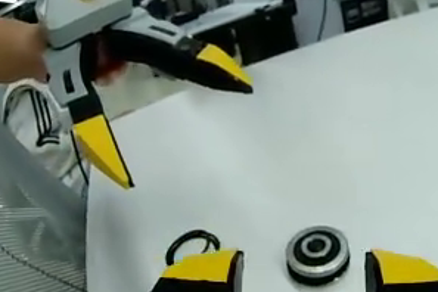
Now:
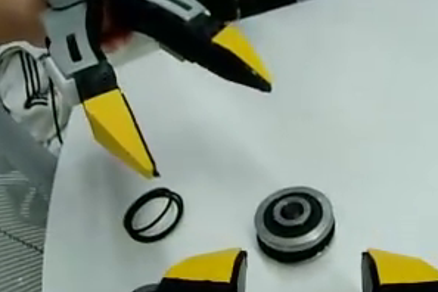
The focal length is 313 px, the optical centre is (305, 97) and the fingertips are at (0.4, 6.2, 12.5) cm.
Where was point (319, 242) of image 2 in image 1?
[337, 270]
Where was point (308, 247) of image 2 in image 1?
[328, 274]
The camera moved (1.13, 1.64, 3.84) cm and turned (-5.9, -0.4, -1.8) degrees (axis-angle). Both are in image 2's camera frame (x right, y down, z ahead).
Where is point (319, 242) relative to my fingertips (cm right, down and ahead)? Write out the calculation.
Same point in image 1: (337, 270)
Lens distortion: too large to triangulate
Depth by eye ≈ 14.2 cm
Right of the camera ≈ 0.7 cm
Down from the camera ≈ 7.1 cm
From the fingertips = (right, down, depth) − fingertips = (0.7, 7.1, 14.2) − (0.4, 6.2, 12.5) = (0.3, 0.9, 1.7) cm
Would the fingertips close on that exact spot? no
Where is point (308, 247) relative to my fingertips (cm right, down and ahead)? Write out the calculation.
Same point in image 1: (328, 274)
Lens distortion: too large to triangulate
Depth by eye ≈ 14.0 cm
Right of the camera ≈ 0.2 cm
Down from the camera ≈ 7.3 cm
From the fingertips = (right, down, depth) − fingertips = (0.2, 7.3, 14.0) − (0.4, 6.2, 12.5) = (-0.2, 1.1, 1.5) cm
Would the fingertips close on that exact spot? maybe
